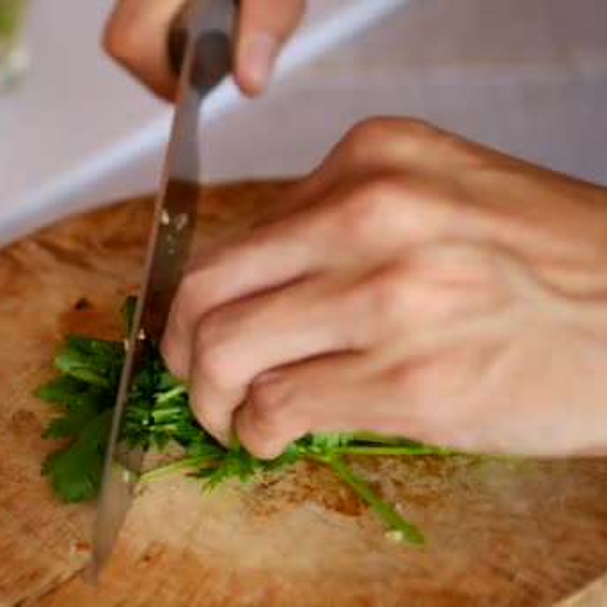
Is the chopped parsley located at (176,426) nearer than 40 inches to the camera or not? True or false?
True.

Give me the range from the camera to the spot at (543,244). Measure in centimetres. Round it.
Its depth is about 57 centimetres.

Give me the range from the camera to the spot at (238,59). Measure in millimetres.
It's roughly 684 millimetres from the lens.

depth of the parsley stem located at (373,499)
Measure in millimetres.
It's roughly 615 millimetres from the lens.

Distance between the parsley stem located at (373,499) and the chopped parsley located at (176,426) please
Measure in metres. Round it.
Estimated: 0.06 metres.

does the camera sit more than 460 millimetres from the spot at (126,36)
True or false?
True.

